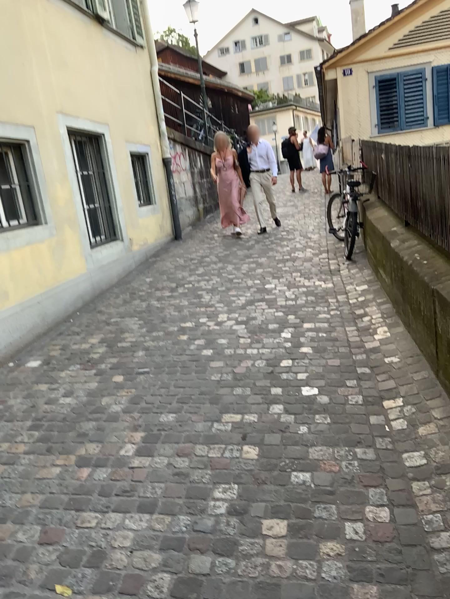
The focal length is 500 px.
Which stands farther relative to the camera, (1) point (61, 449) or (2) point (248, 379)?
(2) point (248, 379)

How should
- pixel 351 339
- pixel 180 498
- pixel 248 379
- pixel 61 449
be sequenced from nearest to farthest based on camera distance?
1. pixel 180 498
2. pixel 61 449
3. pixel 248 379
4. pixel 351 339

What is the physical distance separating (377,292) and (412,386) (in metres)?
1.80

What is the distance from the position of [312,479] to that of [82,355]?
7.36 ft

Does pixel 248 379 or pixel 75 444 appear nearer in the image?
pixel 75 444

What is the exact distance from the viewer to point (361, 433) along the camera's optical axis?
2.52 metres

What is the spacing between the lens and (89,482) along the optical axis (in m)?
2.36

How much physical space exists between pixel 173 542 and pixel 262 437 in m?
0.78

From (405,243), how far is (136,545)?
8.69ft

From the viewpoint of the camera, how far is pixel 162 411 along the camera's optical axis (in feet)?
9.63

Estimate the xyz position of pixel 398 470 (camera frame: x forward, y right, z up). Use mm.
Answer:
(2221, 765, -766)

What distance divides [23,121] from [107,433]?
351 centimetres

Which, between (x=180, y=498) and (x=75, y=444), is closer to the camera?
(x=180, y=498)

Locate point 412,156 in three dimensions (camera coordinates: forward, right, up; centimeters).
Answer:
(334, 125, 94)

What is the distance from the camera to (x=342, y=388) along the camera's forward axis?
117 inches

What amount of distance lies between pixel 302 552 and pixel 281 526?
153 mm

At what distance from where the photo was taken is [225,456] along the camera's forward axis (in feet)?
8.09

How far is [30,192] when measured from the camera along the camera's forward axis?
483 cm

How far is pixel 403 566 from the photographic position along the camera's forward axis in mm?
1760

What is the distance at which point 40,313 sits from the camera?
4410mm

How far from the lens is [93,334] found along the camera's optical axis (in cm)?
431

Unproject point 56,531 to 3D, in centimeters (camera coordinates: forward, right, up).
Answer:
(208, -70, -97)

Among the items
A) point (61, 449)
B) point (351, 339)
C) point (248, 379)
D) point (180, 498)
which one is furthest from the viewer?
point (351, 339)
